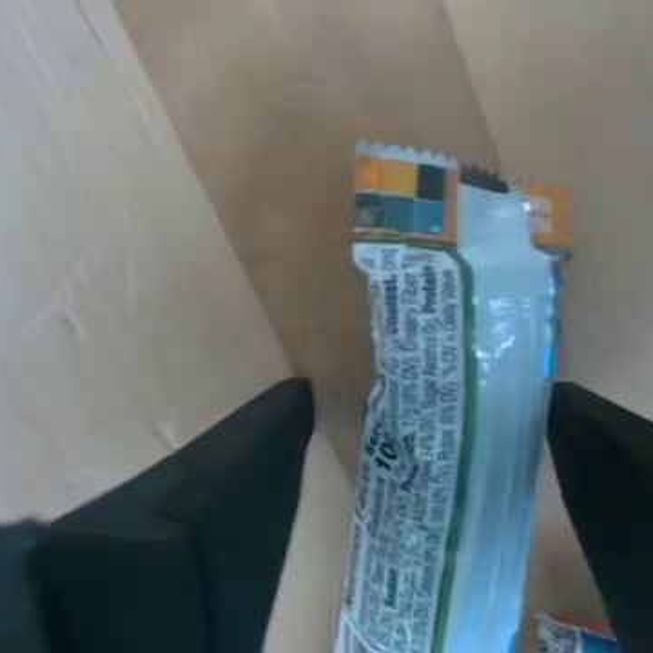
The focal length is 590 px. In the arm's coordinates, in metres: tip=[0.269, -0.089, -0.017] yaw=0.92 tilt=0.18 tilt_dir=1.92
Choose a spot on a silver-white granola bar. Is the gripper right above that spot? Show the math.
Silver-white granola bar: at (452, 365)
Spot straight below the gripper: (425, 426)
Error right in the picture ≈ -0.002 m
Error up in the picture ≈ 0.019 m
Picture right, in the arm's axes = (cos(yaw), sin(yaw)) = (cos(0.92), sin(0.92)) = (0.606, 0.796)
Picture up, in the arm's axes = (-sin(yaw), cos(yaw)) = (-0.796, 0.606)
Move = error right × picture right + error up × picture up = -0.002 × (0.606, 0.796) + 0.019 × (-0.796, 0.606) = (-0.016, 0.010) m
Target = tip + move = (0.269, -0.089) + (-0.016, 0.010) = (0.253, -0.079) m
Distance to move = √((-0.016)² + 0.010²) = 0.019 m
Lined up (within 0.02 m)? 0.019 < 0.02, so yes
